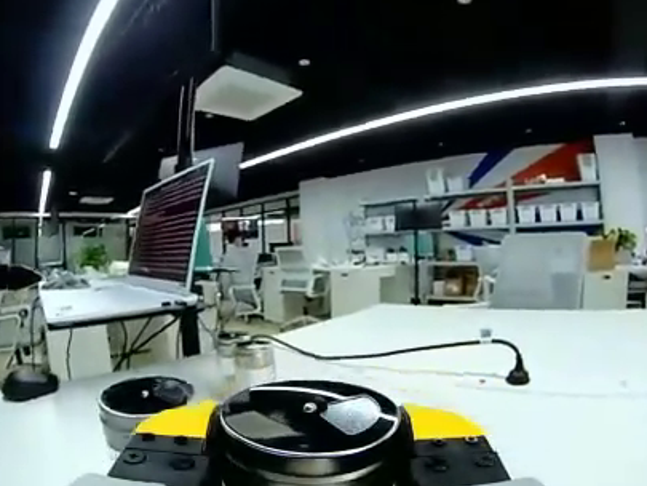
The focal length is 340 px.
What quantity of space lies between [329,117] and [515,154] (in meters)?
2.91

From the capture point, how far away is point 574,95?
320.2cm

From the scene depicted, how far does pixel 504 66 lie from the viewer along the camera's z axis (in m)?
2.79

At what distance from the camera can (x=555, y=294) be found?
1.16 metres

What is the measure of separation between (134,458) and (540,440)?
1.132 feet

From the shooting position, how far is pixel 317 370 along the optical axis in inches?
20.52

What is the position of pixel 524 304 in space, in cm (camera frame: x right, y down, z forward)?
(88.0, 25.9, 126.6)

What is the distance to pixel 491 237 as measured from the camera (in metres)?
4.65

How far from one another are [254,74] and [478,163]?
3830mm

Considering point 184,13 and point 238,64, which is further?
point 238,64

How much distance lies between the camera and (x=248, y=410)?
0.309ft

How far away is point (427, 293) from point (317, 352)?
4594 millimetres

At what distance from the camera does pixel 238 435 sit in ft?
0.26

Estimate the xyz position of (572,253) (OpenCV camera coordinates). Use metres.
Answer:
(1.050, 0.033, 1.136)

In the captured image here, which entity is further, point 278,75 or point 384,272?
point 384,272

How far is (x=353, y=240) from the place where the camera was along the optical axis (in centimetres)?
537.5

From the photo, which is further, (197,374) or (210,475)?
(197,374)

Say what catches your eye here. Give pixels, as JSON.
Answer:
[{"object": "clear seasoning bottle", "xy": [307, 424]}, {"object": "white table", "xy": [635, 432]}]
